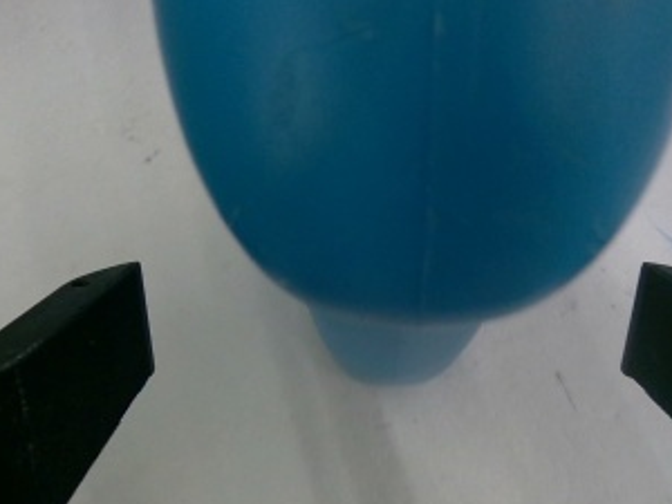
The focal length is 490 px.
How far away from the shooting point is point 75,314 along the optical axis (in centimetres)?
7.4

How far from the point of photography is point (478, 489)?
167 millimetres

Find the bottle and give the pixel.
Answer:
(428,151)

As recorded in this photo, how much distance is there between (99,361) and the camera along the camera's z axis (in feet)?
0.260

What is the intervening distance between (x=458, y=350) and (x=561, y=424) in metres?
0.043

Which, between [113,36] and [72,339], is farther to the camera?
[113,36]

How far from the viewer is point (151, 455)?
180 millimetres

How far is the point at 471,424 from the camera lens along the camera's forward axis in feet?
0.571

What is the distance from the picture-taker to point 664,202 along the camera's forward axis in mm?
193

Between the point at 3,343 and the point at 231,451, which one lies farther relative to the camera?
the point at 231,451

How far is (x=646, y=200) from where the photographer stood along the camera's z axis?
0.636 ft

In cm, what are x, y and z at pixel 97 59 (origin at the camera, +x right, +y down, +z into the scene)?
(-11.7, -9.5, 23.9)

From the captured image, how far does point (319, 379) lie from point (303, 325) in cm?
2.1

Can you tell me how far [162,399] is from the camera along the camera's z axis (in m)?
0.186

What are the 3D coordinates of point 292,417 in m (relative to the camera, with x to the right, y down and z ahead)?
(-0.016, 0.061, 0.180)

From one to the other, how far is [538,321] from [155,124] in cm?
18.6

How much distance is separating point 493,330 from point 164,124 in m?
0.169

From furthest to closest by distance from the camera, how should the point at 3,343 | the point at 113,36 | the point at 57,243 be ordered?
the point at 113,36 → the point at 57,243 → the point at 3,343
